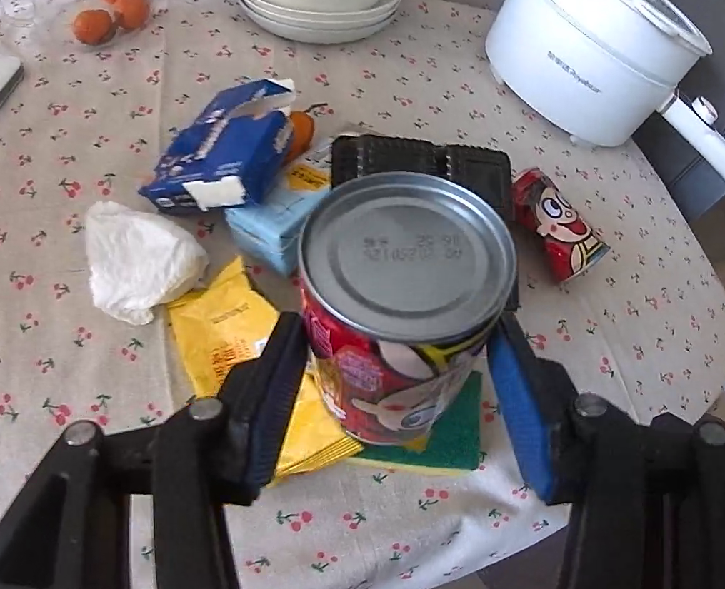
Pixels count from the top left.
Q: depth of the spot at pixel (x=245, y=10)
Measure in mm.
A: 342 mm.
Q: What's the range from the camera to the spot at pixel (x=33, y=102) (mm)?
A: 259 mm.
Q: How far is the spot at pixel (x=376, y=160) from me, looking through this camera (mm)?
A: 221 mm.
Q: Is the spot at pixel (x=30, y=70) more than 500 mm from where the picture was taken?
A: Nope.
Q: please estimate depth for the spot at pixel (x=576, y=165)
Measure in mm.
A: 397 mm.
